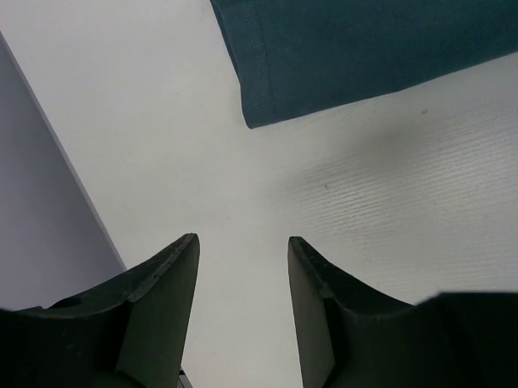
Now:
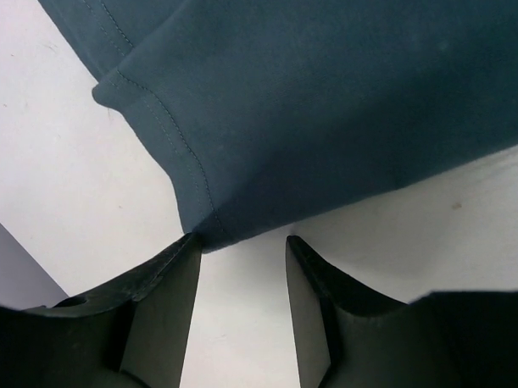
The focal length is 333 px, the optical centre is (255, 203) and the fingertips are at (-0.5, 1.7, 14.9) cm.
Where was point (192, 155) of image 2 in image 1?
[264, 52]
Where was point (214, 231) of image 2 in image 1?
[267, 108]
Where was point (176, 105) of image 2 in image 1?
[265, 12]
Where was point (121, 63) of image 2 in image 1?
out of view
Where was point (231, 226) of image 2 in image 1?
[280, 104]
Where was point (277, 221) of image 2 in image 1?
[313, 106]
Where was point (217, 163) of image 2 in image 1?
[281, 60]
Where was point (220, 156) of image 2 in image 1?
[285, 55]
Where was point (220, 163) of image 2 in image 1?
[283, 60]
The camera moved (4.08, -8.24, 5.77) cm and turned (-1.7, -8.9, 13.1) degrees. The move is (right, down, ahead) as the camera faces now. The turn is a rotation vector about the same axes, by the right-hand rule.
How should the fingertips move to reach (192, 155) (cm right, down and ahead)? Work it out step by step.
In image 1: (264, 52)
Lens distortion: small
Without the rotation = (264, 52) rotated by (1.7, 8.9, -13.1) degrees = (280, 35)
Parallax in y = 35 - 155 = -120 px
Pixels from centre = 35 - 203 = -168 px
Depth = (focal length × move down - pixels from centre × move ahead) / parallax = (333 × (-8.24) - (-168) × 5.77) / (-120) = (-2743.92 - (-969.36)) / (-120) = -1774.56 / (-120) = 14.8 cm
Right of the camera = (x - centre x) × depth / focal length = (192 - 255) × 14.8 / 333 = -2.8 cm
Down from the camera = (y - centre y) × depth / focal length = (155 - 203) × 14.8 / 333 = -2.1 cm
Offset = (right, down, depth) - fingertips = (-2.8, -2.1, 14.8) - (-0.5, 1.7, 14.9) = (-2.3, -3.8, -0.1) cm
Between the fingers? no
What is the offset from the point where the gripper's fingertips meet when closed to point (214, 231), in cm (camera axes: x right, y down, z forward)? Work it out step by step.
In image 1: (267, 108)
Lens distortion: small
Without the rotation = (267, 108) rotated by (1.7, 8.9, -13.1) degrees = (296, 90)
Parallax in y = 90 - 231 = -141 px
Pixels from centre = 90 - 203 = -113 px
Depth = (focal length × move down - pixels from centre × move ahead) / parallax = (333 × (-8.24) - (-113) × 5.77) / (-141) = (-2743.92 - (-652.01)) / (-141) = -2091.91 / (-141) = 14.8 cm
Right of the camera = (x - centre x) × depth / focal length = (214 - 255) × 14.8 / 333 = -1.8 cm
Down from the camera = (y - centre y) × depth / focal length = (231 - 203) × 14.8 / 333 = 1.2 cm
Offset = (right, down, depth) - fingertips = (-1.8, 1.2, 14.8) - (-0.5, 1.7, 14.9) = (-1.3, -0.5, -0.1) cm
Between the fingers? yes
